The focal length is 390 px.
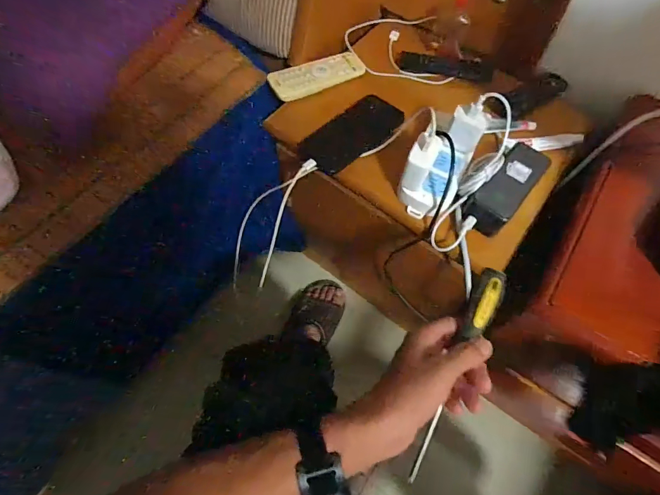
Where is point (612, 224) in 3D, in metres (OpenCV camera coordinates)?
(0.380, -0.031, 0.528)

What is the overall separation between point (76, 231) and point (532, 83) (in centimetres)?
71.1

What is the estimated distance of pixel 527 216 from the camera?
1.823 feet

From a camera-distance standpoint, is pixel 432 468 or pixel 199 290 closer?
pixel 199 290

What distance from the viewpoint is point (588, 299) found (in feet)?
1.744

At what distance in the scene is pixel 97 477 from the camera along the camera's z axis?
0.566 m

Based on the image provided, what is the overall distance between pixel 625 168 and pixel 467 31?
1.083 feet

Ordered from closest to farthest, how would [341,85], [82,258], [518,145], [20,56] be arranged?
1. [20,56]
2. [82,258]
3. [518,145]
4. [341,85]

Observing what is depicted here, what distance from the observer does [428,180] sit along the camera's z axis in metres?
0.532

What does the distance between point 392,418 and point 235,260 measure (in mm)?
475

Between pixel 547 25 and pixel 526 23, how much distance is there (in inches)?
1.19

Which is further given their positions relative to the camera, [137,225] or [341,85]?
[341,85]

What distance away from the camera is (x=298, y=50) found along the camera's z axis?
2.005 ft

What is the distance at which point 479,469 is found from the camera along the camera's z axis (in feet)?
2.646

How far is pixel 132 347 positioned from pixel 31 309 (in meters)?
0.171

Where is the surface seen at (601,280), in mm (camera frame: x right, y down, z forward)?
(369, 45, 534)

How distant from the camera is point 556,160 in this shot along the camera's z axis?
590 mm

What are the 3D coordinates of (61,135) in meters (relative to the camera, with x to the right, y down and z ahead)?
(-0.291, -0.121, 0.424)

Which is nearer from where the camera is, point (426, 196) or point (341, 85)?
point (426, 196)

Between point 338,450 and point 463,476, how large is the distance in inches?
25.78

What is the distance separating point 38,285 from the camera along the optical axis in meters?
0.452

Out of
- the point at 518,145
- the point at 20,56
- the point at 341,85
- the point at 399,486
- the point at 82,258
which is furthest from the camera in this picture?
the point at 399,486

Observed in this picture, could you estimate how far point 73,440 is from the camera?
21.53 inches
